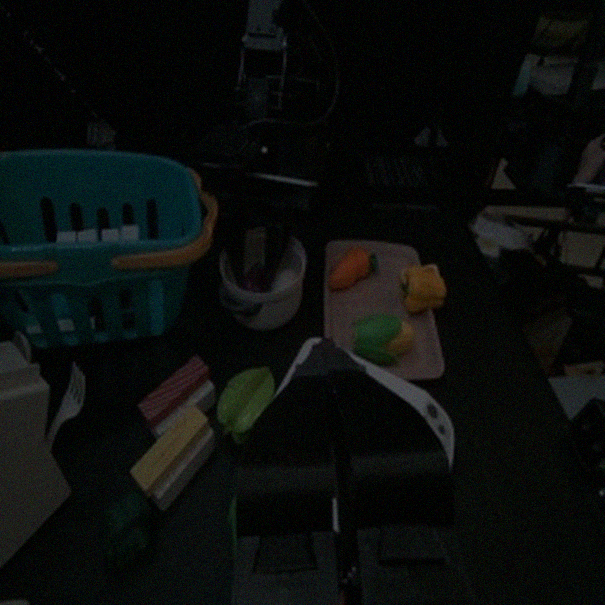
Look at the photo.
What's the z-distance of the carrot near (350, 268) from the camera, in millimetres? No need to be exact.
510
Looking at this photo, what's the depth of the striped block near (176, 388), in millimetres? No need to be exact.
375
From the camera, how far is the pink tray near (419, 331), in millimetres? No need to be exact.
475
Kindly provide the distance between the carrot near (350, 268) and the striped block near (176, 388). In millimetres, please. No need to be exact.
258
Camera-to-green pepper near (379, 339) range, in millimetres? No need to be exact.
428
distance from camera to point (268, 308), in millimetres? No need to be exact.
444
